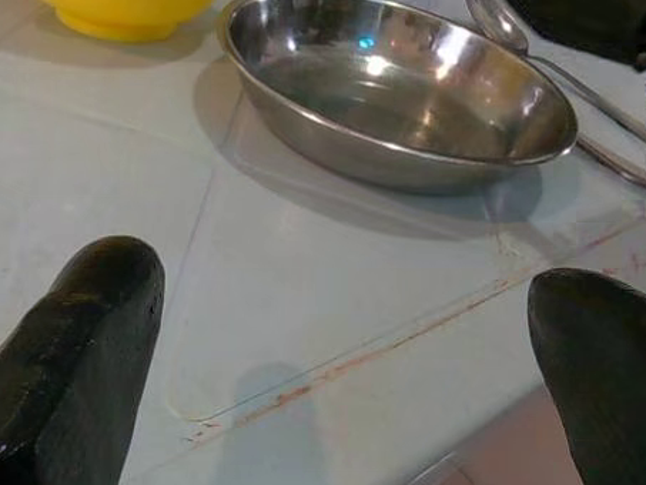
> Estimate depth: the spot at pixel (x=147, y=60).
The camera sees the spot at pixel (x=147, y=60) at a depth of 0.269 m.
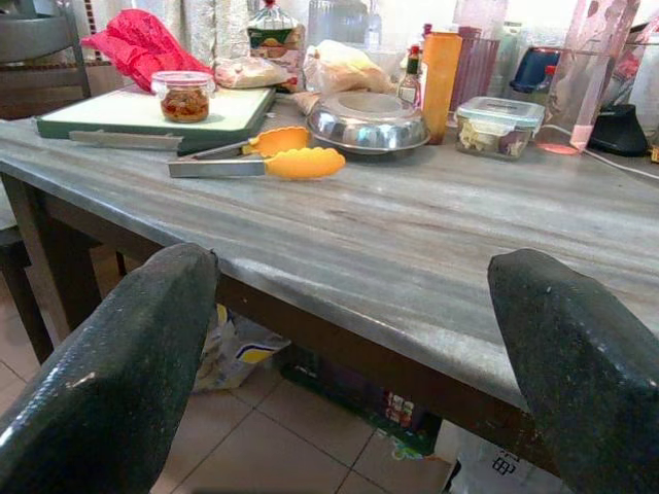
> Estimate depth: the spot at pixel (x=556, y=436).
The camera sees the spot at pixel (x=556, y=436) at a depth of 0.074 m.
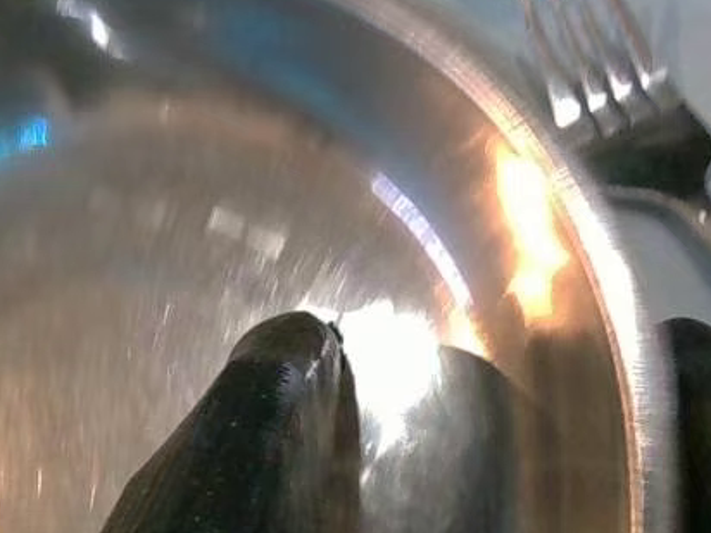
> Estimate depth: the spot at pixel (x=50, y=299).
The camera sees the spot at pixel (x=50, y=299) at a depth of 0.132 m.
